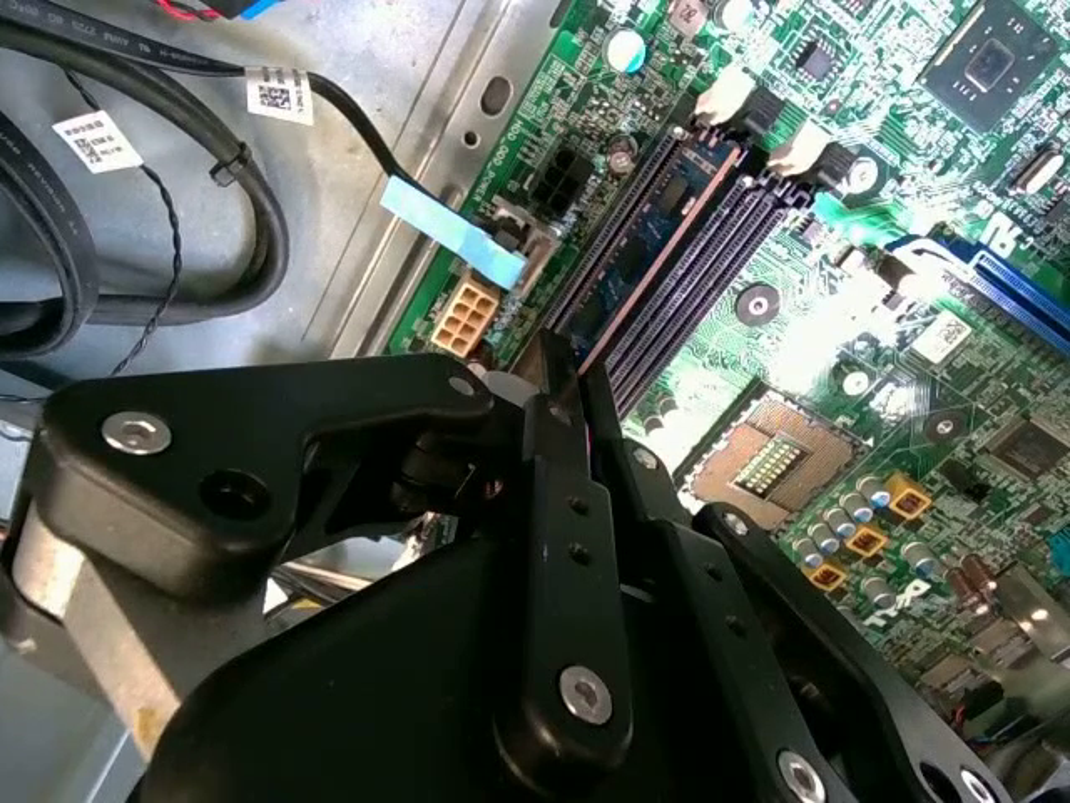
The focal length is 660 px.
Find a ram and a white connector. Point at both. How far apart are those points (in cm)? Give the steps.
Ram: at (657, 219), depth: about 16.0 cm
White connector: at (467, 311), depth: about 16.4 cm
Gap across the image: about 5.1 cm
Depth gap = 16.4 - 16.0 = 0.4 cm
Total distance = sqrt(gap across the image^2 + depth gap^2) = sqrt(5.1^2 + 0.4^2) = 5.1 cm
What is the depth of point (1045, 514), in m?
0.216
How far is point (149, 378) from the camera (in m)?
0.076
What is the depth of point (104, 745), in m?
0.169
